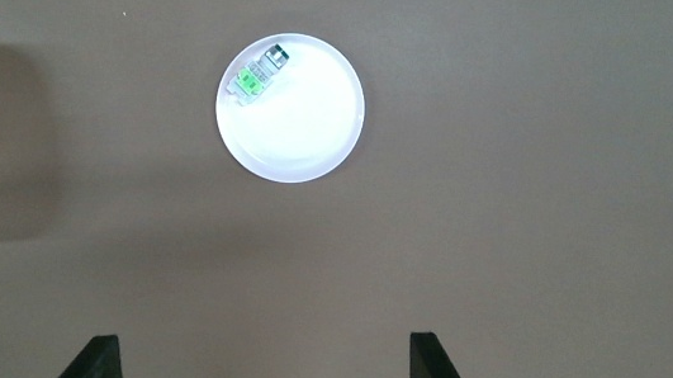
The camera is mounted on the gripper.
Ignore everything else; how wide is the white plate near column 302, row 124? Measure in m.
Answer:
0.182
